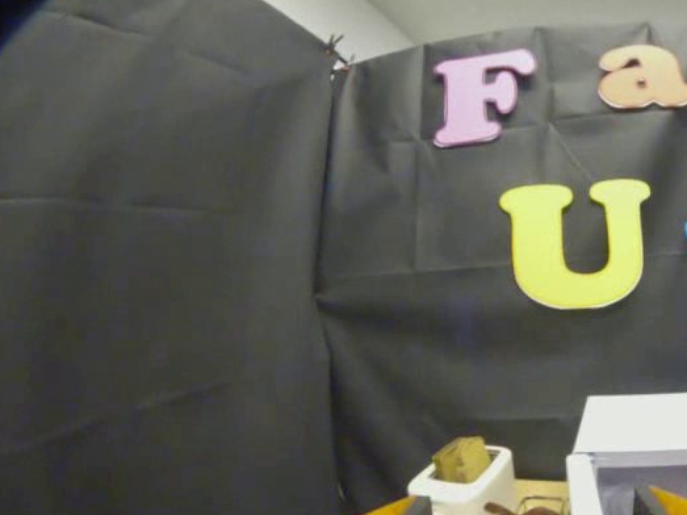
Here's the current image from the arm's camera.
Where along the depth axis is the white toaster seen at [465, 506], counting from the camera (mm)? Close to 519 mm.
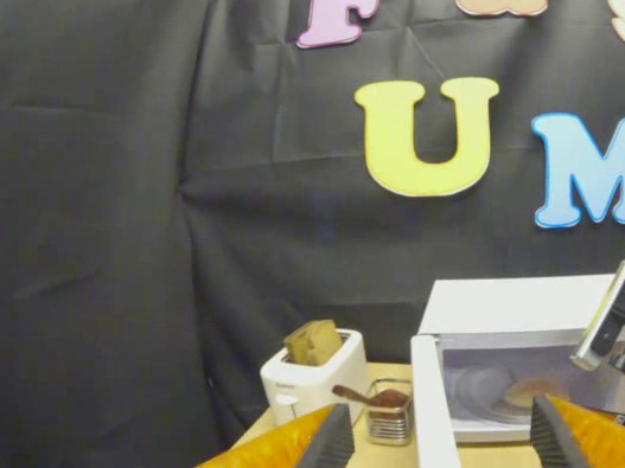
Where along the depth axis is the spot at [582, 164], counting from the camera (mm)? Close to 695 mm.
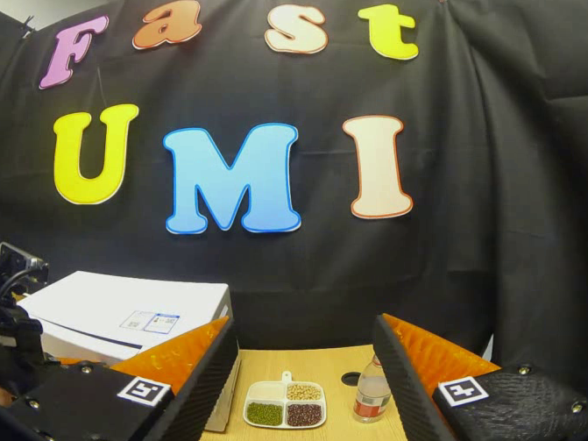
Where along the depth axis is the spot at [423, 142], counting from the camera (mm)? Close to 674 mm.
